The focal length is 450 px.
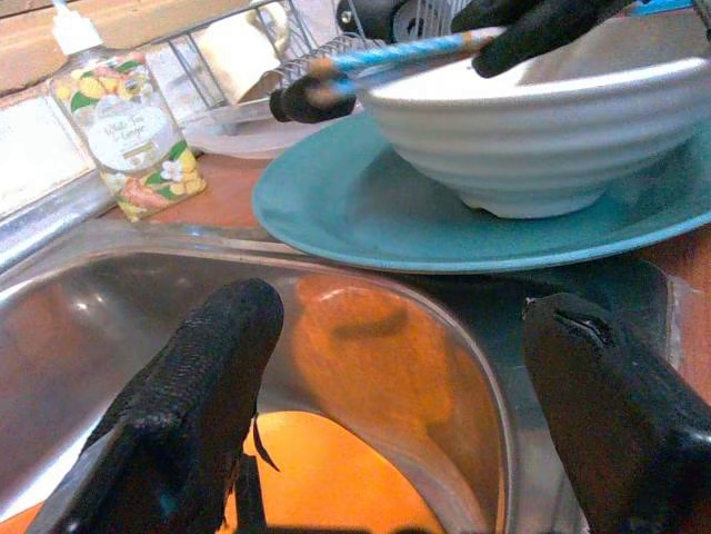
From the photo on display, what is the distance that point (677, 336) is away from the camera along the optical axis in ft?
0.482

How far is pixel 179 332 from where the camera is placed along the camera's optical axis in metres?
0.073

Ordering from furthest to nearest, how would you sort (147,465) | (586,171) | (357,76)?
(357,76) > (586,171) > (147,465)

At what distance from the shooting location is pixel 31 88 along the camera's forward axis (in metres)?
0.407

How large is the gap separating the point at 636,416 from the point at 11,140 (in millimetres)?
498

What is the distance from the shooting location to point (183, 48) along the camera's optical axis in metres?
0.507

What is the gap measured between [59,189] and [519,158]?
0.433 m

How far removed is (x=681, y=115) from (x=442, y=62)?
100 mm

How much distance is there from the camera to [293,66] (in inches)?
18.81

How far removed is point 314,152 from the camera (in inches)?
10.70

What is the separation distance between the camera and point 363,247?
19.1 centimetres

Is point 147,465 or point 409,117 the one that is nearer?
point 147,465

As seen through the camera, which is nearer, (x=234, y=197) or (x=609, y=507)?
(x=609, y=507)

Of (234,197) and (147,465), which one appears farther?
(234,197)

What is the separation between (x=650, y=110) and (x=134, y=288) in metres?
0.328

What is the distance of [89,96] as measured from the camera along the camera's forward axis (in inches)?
12.99

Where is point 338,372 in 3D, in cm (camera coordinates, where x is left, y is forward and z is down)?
(1.3, 28.1, 6.6)

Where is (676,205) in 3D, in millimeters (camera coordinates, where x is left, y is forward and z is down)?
(-114, 160, -22)

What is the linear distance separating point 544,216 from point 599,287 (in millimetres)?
36

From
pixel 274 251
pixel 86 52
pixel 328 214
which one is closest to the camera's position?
pixel 328 214

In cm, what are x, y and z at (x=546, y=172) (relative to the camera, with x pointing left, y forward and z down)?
(-6.4, 15.4, -3.2)

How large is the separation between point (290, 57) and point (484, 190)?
376mm

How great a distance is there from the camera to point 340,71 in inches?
6.67
